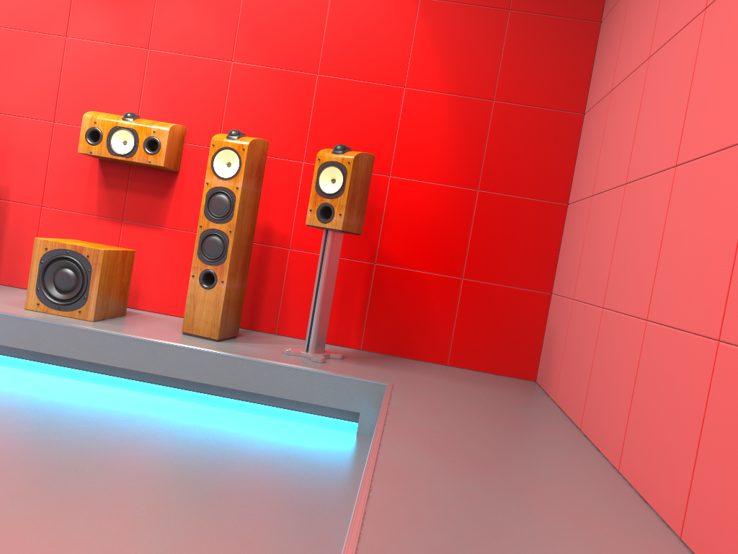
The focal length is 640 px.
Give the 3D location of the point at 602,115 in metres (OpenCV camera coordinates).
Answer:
(1.13, -0.79, 3.11)

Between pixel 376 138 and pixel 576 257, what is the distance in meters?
1.28

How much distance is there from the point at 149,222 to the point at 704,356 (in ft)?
9.97

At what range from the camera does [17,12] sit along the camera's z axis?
12.3 feet

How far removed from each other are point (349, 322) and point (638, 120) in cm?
185

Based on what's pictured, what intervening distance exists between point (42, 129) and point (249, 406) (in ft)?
7.01

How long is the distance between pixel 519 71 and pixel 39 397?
2870 mm

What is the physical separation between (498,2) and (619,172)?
1424 millimetres

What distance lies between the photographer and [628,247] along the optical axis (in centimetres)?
237

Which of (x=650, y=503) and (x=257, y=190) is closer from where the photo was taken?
(x=650, y=503)

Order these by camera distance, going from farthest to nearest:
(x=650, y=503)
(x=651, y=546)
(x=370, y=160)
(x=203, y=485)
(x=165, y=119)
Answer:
(x=165, y=119) > (x=370, y=160) > (x=203, y=485) > (x=650, y=503) > (x=651, y=546)

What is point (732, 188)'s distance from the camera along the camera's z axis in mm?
1622

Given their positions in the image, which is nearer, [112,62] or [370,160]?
[370,160]

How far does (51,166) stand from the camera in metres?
3.76

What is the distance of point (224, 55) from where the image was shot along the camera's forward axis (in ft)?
12.0

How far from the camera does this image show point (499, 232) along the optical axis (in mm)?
3561

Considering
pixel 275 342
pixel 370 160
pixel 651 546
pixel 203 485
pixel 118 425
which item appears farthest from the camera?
pixel 275 342

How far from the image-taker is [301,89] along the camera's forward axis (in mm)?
3626

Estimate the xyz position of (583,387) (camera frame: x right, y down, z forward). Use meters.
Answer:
(0.88, 0.46, 2.63)

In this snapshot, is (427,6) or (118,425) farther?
(427,6)

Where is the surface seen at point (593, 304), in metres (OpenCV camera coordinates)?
(0.95, 0.12, 2.70)

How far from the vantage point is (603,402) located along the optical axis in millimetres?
2344

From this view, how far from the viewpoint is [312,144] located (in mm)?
3632
